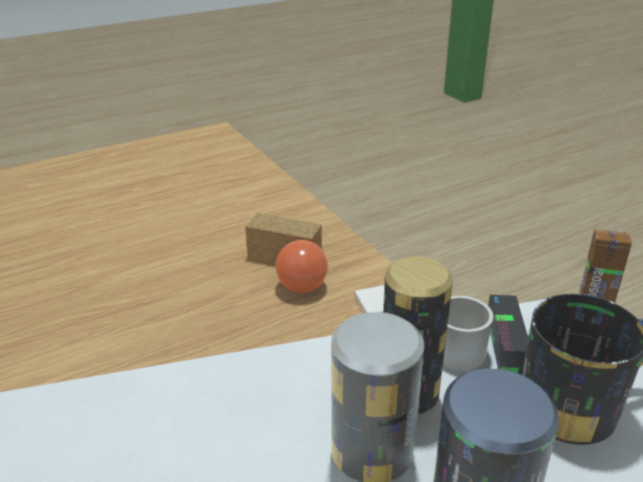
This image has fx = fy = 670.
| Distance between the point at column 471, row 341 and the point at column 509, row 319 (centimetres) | 6 cm |
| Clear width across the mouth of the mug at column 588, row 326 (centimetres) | 8 cm |
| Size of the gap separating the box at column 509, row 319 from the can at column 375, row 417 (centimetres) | 12 cm |
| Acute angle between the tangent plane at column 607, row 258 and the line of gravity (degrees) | 0 deg |
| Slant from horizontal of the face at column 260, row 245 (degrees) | 90 deg |
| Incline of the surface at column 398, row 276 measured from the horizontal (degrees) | 1 deg |
